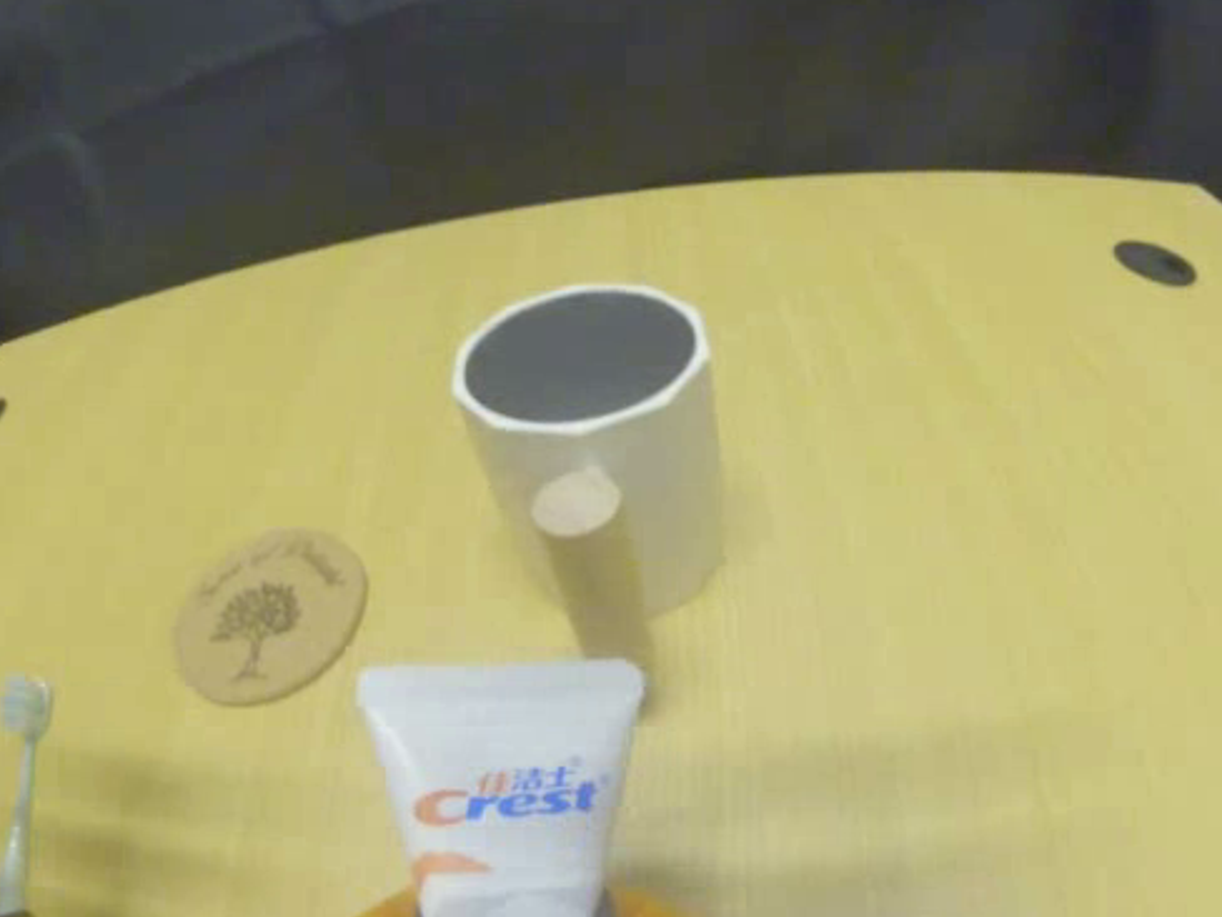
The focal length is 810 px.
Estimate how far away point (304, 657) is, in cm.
30.2
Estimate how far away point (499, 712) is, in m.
0.133
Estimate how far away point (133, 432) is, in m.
0.465
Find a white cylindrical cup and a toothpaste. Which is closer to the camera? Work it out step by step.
White cylindrical cup: at (577, 374), depth ≈ 27.3 cm
Toothpaste: at (499, 737), depth ≈ 13.0 cm
Comparison: 13.0 < 27.3
Closer to the camera: toothpaste
